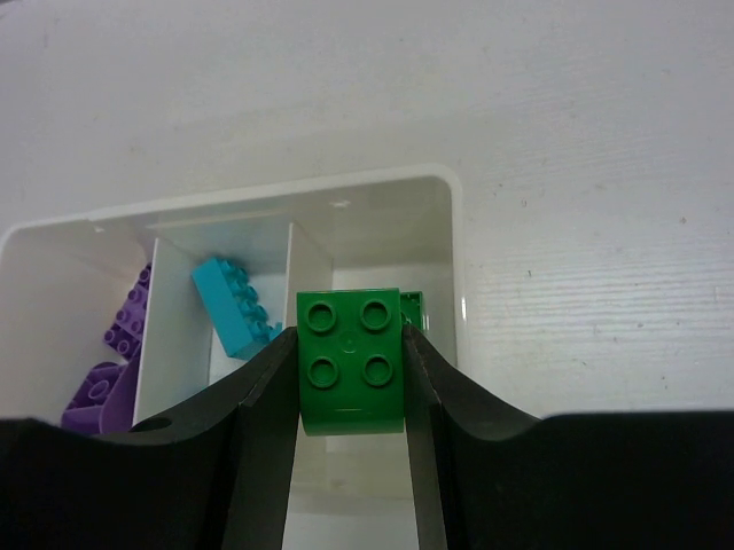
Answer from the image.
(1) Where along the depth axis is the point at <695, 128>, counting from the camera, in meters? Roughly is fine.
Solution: Roughly 0.26 meters.
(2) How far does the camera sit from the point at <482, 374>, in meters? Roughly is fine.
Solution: Close to 0.26 meters.
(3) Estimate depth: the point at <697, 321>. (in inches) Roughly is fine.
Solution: It's 9 inches away.
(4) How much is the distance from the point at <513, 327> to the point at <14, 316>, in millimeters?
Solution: Around 290 millimeters.
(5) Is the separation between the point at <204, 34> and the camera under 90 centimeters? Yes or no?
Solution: yes
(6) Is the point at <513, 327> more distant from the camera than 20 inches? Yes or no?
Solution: no
